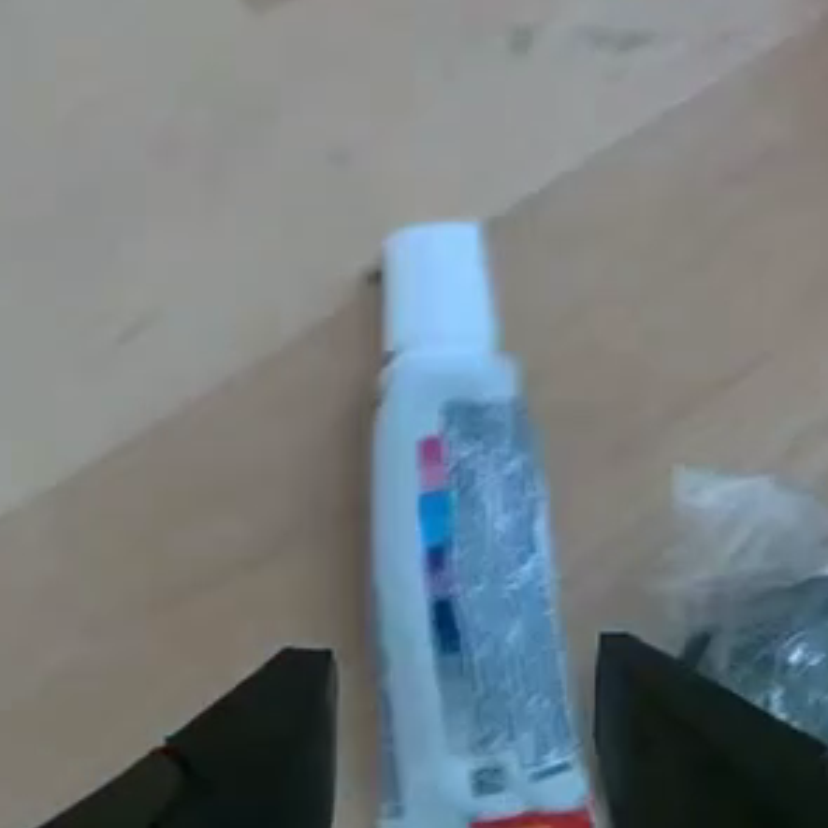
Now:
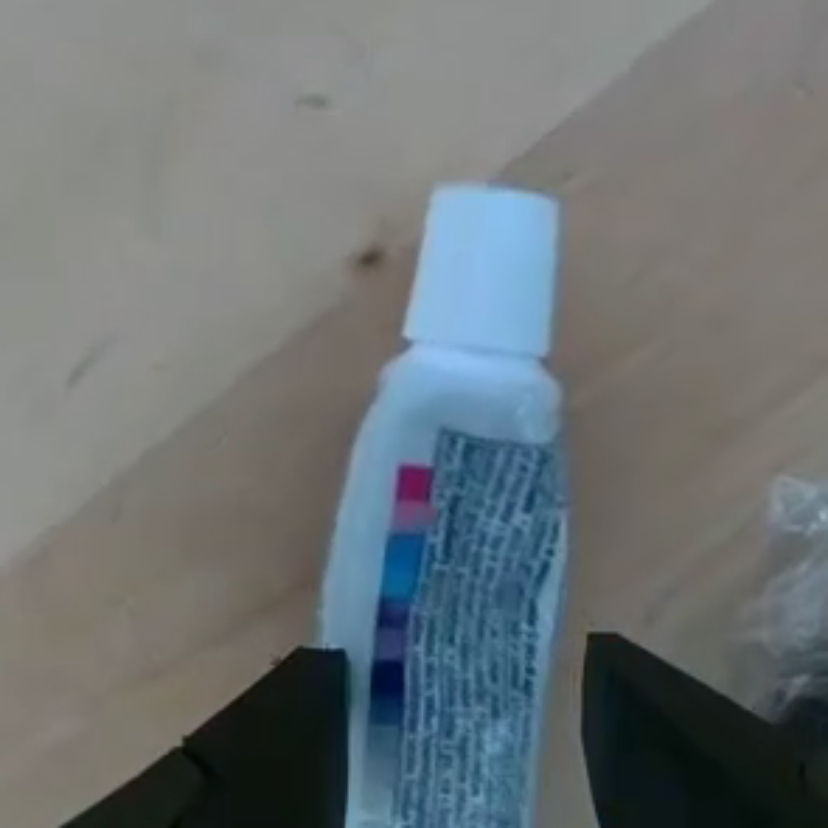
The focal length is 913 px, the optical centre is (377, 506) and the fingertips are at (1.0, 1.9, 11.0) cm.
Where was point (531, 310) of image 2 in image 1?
[479, 311]
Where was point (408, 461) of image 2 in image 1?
[423, 435]
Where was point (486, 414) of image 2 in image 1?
[475, 386]
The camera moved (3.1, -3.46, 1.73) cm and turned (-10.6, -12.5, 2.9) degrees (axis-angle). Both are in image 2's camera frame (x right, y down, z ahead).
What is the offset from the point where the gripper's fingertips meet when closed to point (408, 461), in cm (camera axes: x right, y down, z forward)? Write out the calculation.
Same point in image 1: (423, 435)
Lens distortion: small
With the camera's turn undone = (423, 435) rotated by (10.6, 12.5, -2.9) degrees = (625, 246)
Shift in x = 625 − 408 = 217 px
Pixels from centre = 625 − 377 = 248 px
Depth = (focal length × move right − pixels from centre × move ahead) ÷ shift = (913 × 3.1 − 248 × 1.73) ÷ 217 = (2830.3 − 429.04) ÷ 217 = 2401.26 ÷ 217 = 11.1 cm
Right of the camera = (x − centre x) × depth ÷ focal length = (408 − 377) × 11.1 ÷ 913 = 0.4 cm
Down from the camera = (y − centre y) × depth ÷ focal length = (461 − 506) × 11.1 ÷ 913 = -0.5 cm
From the fingertips = (right, down, depth) − fingertips = (0.4, -0.5, 11.1) − (1.0, 1.9, 11.0) = (-0.6, -2.4, 0.1) cm
Between the fingers? no
